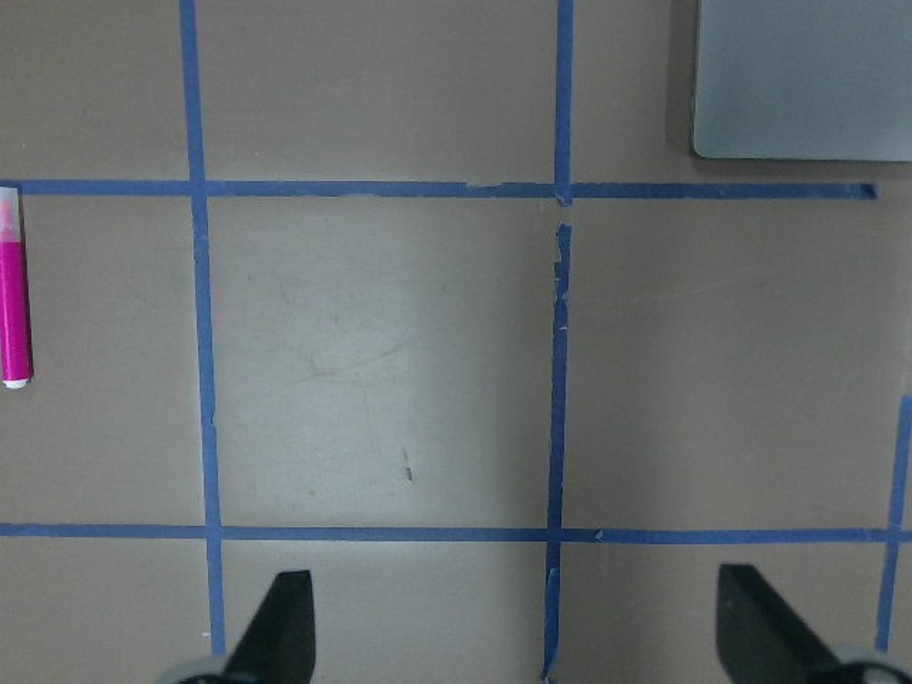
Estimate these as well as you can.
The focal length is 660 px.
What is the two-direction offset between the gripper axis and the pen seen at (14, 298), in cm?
31.0 left and 5.6 up
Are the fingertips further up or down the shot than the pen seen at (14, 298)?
down
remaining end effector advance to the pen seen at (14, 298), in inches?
11.1
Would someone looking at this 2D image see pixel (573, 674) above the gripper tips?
no
